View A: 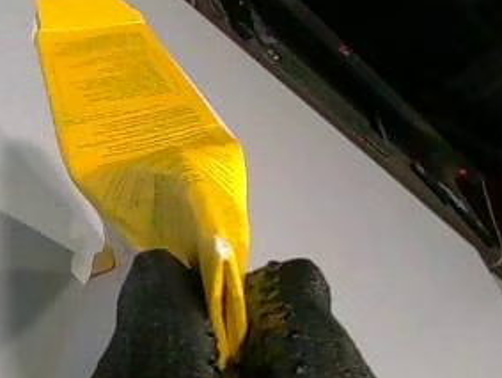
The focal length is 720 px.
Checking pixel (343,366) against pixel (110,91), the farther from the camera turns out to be pixel (110,91).
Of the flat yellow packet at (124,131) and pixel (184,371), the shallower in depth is pixel (184,371).
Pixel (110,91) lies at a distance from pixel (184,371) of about 10.8 centimeters.
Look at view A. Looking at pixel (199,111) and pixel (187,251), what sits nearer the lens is pixel (187,251).
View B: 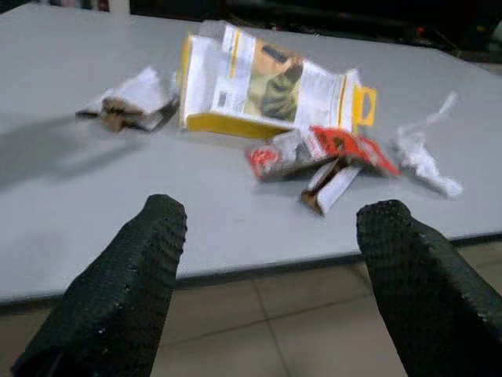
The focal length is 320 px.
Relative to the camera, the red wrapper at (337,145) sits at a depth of 29.6 centimeters.
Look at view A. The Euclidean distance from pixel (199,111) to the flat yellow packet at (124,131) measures 1.7 centimeters.
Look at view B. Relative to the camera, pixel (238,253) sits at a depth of 21.6 centimeters.
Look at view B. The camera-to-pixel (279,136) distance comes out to 31.0 centimeters.
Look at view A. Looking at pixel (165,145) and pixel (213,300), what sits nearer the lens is pixel (213,300).
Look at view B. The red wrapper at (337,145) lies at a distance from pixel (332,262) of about 11.5 centimeters.
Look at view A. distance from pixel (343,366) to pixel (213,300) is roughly 1.7 centimeters
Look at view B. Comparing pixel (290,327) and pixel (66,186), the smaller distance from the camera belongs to pixel (66,186).
